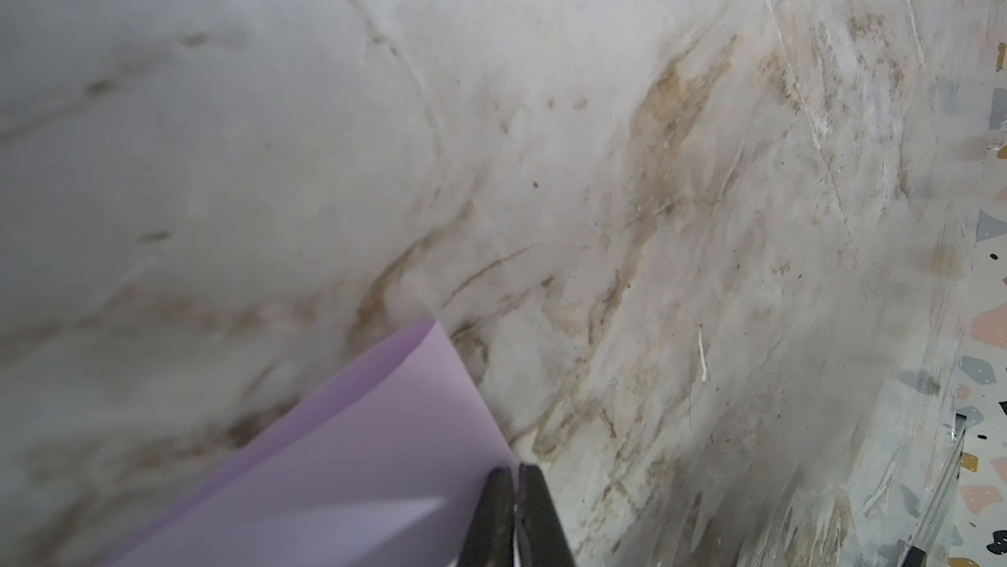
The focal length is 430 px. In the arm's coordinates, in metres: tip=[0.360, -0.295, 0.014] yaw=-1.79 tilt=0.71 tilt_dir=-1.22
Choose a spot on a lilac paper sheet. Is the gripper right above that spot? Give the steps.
Lilac paper sheet: at (328, 521)
Going straight down, the gripper lands at: (500, 489)
Offset right in the image ≈ -0.036 m
Offset up in the image ≈ 0.008 m (measured parallel to the ground, though from here the point appears below the landing spot)
Image right, in the arm's axes = (cos(yaw), sin(yaw)) = (cos(-1.79), sin(-1.79)) = (-0.217, -0.976)
Image up, in the arm's axes = (-sin(yaw), cos(yaw)) = (0.976, -0.217)
Move = offset right × image right + offset up × image up = -0.036 × (-0.217, -0.976) + 0.008 × (0.976, -0.217) = (0.016, 0.033) m
New position = tip + move = (0.360, -0.295) + (0.016, 0.033) = (0.376, -0.262) m
Length of the move = √(0.016² + 0.033²) = 0.037 m
Lined up (within 0.02 m)? 0.037 ≥ 0.02, so no
